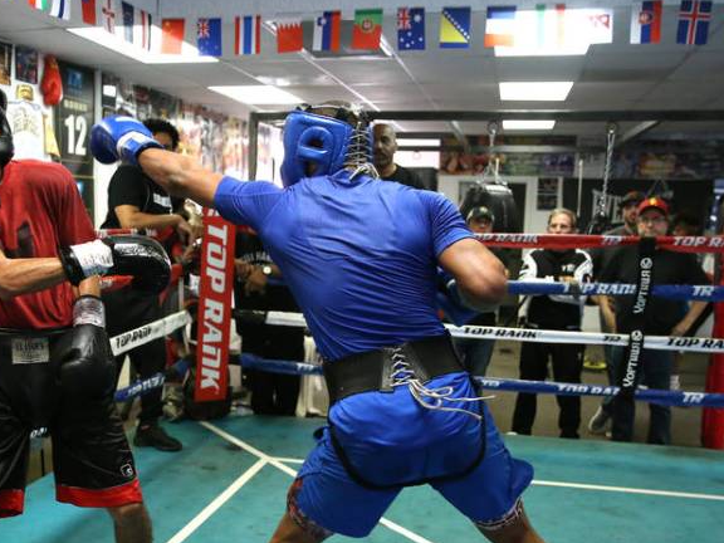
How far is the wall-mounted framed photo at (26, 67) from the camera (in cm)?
739.5
